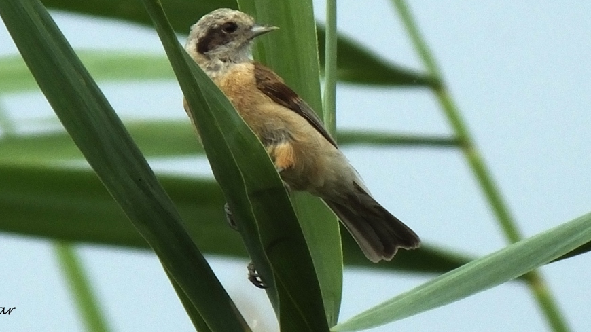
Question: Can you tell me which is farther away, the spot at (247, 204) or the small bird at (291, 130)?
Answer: The small bird at (291, 130).

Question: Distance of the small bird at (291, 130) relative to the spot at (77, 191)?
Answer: Roughly 13.6 centimetres.

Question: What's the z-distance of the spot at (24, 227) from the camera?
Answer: Roughly 29.4 centimetres.

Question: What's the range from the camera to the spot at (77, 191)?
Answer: Roughly 29.9 centimetres.

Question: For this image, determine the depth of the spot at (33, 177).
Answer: Roughly 29.6 centimetres.

